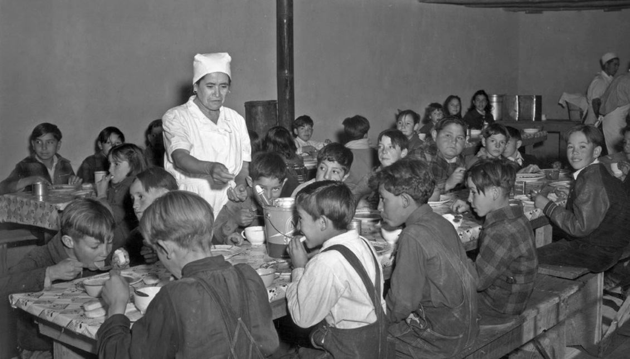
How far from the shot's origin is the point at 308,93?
9.84 metres

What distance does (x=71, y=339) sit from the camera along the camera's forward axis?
8.14 feet

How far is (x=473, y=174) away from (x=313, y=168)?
3.47 meters

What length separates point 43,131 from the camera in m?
6.50

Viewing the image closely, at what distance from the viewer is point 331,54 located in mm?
10172

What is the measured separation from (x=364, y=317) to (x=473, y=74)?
11.8 metres

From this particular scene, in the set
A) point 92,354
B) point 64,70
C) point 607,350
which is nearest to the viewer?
point 92,354

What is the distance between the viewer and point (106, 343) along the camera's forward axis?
6.86 ft

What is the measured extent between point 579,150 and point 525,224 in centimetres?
157

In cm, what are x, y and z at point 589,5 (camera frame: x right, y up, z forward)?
(533, 338, 1309)

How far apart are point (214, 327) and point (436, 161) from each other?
11.6 ft

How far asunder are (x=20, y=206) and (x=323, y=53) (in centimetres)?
570

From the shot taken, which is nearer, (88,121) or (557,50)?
(88,121)

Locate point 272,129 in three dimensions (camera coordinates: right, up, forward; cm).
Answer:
(-42, 49, 668)

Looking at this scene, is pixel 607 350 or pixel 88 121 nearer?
pixel 607 350

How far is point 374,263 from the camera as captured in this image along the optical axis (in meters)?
2.69

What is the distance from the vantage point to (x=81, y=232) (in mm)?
3041

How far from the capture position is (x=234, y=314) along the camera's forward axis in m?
2.13

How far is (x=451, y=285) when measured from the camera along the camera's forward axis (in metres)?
2.88

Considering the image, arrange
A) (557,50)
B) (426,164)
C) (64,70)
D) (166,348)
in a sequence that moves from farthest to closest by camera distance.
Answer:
(557,50) > (64,70) > (426,164) > (166,348)

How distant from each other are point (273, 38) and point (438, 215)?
21.8 ft

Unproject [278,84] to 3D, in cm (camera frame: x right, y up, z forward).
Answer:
(-49, 129, 916)

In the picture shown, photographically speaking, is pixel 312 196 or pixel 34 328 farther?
pixel 34 328
